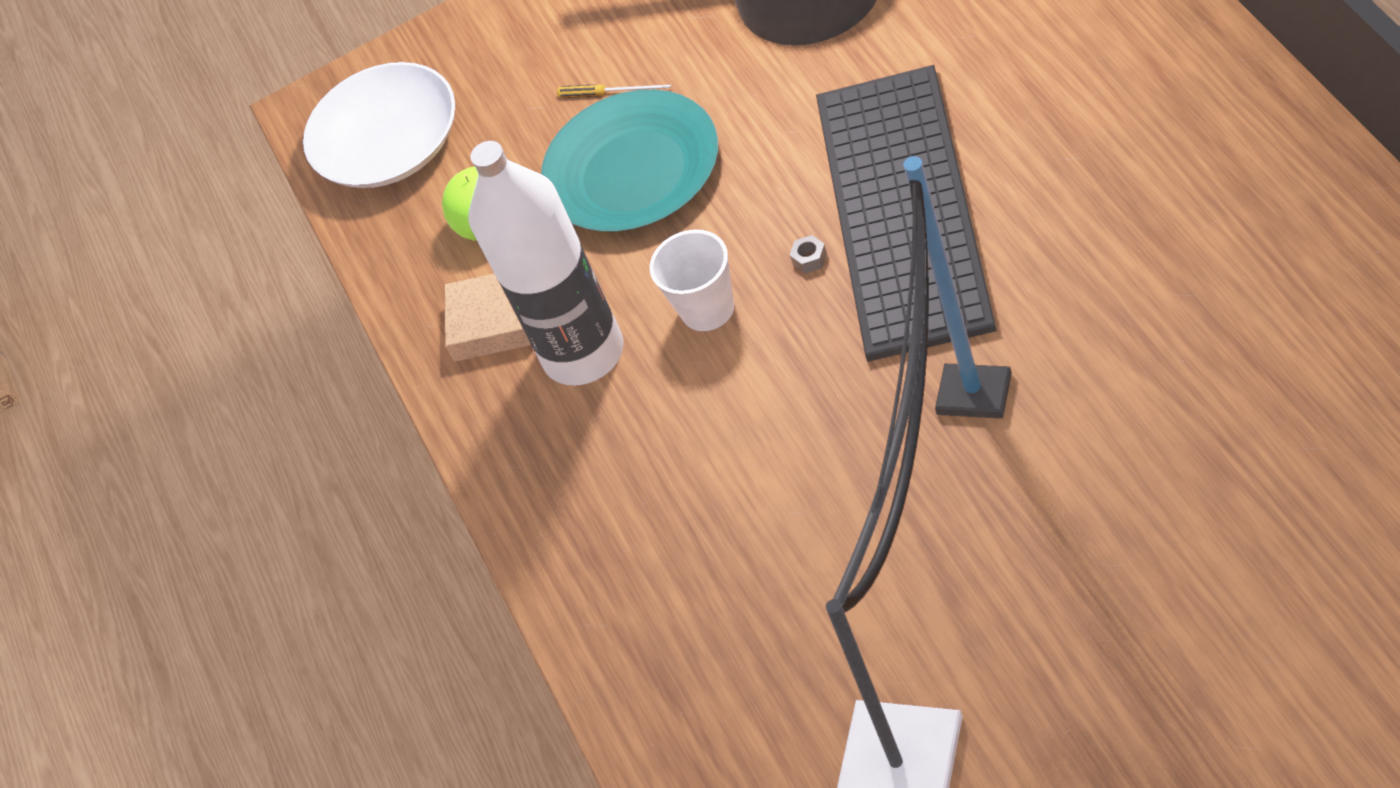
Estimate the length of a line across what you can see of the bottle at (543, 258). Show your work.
Physical span ≈ 8.7 cm
Endpoints: (498, 281), (579, 241)
Apparent span = √((579 - 498)² + (281 - 241)²) = 90 px
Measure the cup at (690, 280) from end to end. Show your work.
Physical span ≈ 9.9 cm
Endpoints: (684, 232), (698, 330)
Apparent span = √((698 - 684)² + (330 - 232)²) = 99 px
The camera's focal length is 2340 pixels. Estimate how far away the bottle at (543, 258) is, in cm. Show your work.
Depth = focal length × physical span / apparent span = 2340 × 8.7 / 90 = 226.2 cm
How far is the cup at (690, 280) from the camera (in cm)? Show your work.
Depth = focal length × physical span / apparent span = 2340 × 9.9 / 99 = 234.0 cm
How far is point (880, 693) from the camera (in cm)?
208.0
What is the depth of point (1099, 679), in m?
2.035
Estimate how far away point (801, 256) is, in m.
2.389
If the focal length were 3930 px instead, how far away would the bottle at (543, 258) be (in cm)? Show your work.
Depth = focal length × physical span / apparent span = 3930 × 8.7 / 90 = 379.9 cm
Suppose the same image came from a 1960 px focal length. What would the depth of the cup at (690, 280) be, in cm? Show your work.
Depth = focal length × physical span / apparent span = 1960 × 9.9 / 99 = 196.0 cm
